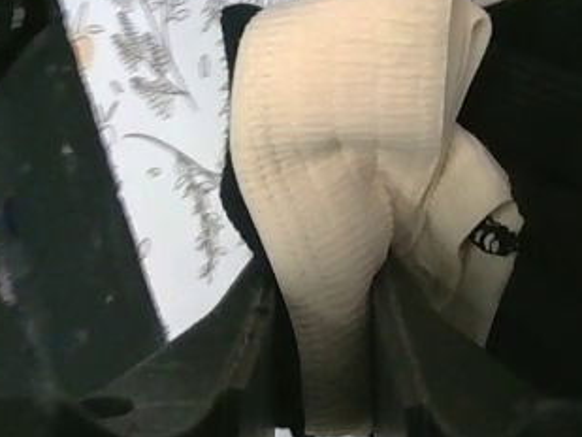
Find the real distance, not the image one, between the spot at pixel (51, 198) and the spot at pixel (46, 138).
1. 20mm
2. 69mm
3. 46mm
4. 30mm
1. 20mm

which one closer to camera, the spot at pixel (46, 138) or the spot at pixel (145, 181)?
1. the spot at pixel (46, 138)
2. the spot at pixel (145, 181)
2. the spot at pixel (145, 181)

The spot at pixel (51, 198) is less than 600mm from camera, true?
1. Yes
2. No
1. Yes

